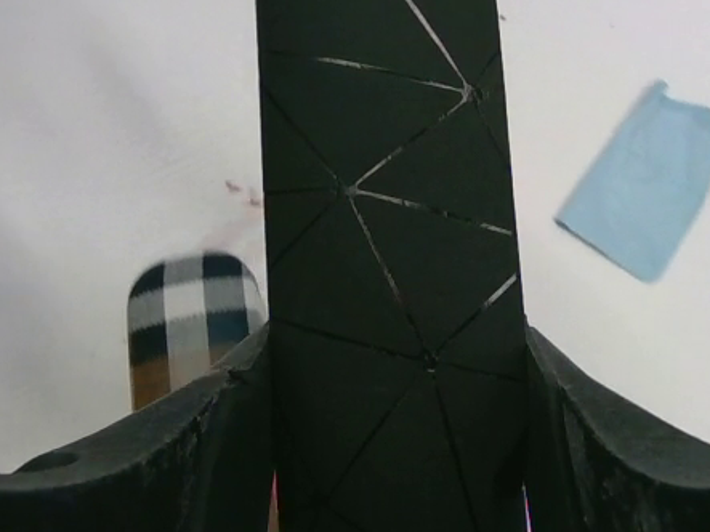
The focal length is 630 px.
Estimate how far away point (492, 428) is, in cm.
11.7
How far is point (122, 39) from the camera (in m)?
0.386
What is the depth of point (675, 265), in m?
0.370
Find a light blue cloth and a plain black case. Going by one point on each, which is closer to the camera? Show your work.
Light blue cloth: pixel (646, 181), depth: about 39.0 cm
Plain black case: pixel (383, 161), depth: about 12.5 cm
Comparison: 12.5 < 39.0
Answer: plain black case
